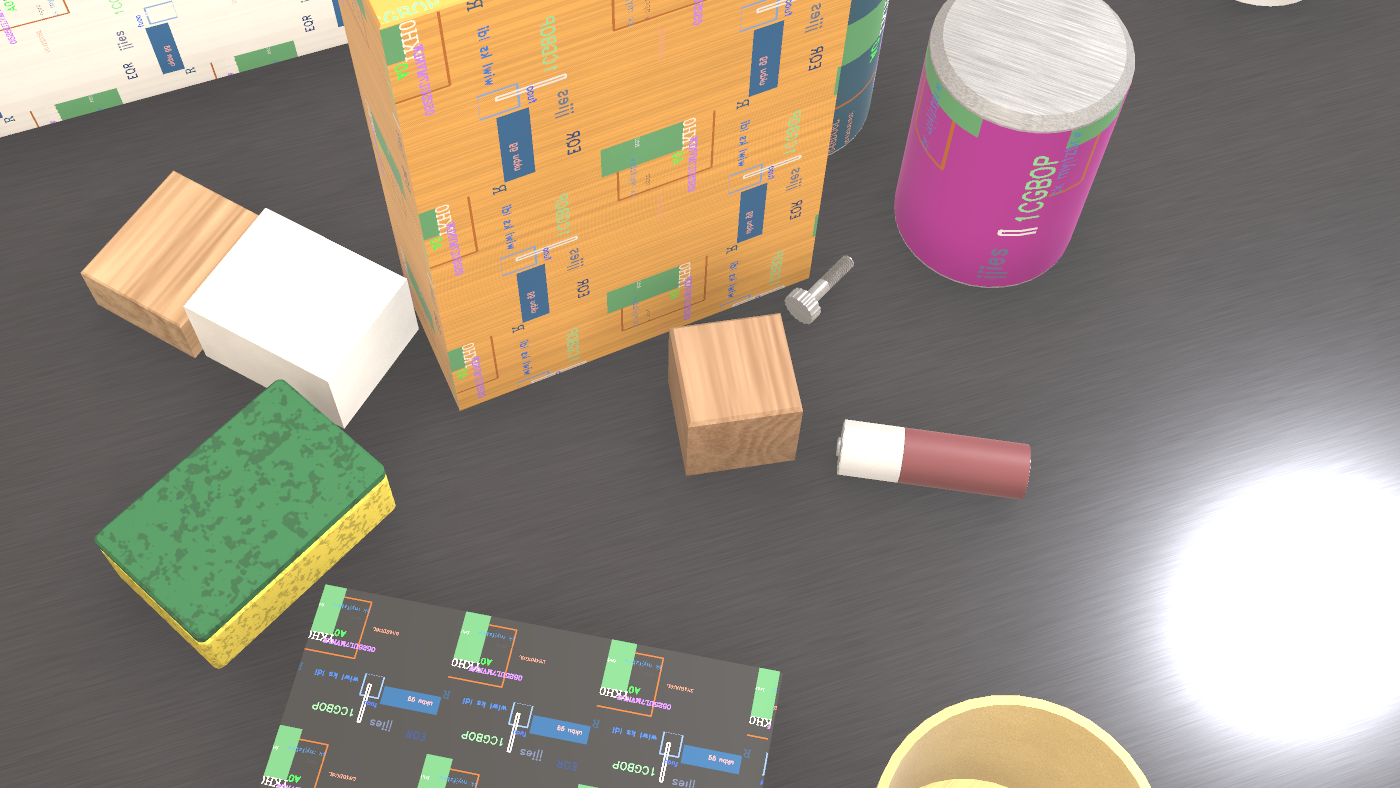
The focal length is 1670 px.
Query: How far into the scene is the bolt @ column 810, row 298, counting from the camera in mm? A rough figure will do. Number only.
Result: 659
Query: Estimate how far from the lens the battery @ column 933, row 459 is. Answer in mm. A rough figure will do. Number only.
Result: 619
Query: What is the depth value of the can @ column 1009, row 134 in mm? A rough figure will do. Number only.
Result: 590
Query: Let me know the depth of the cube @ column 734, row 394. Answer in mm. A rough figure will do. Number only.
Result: 605
